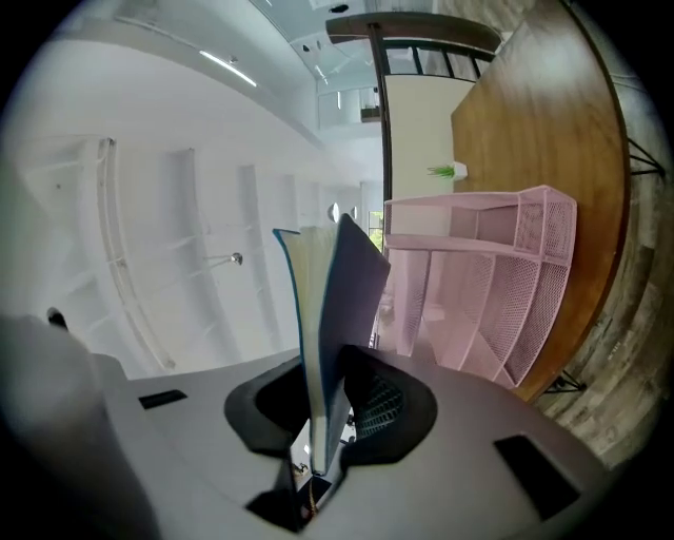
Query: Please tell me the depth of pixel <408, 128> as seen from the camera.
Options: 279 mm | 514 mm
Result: 514 mm
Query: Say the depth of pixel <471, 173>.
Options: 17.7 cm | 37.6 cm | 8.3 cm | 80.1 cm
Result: 37.6 cm
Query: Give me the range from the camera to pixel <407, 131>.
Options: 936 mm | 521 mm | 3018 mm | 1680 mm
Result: 521 mm
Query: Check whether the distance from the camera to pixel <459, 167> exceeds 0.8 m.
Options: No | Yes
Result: No
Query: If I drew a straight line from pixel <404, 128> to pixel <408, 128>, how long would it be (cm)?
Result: 1.4 cm
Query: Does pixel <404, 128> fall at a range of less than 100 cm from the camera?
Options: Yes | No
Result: Yes
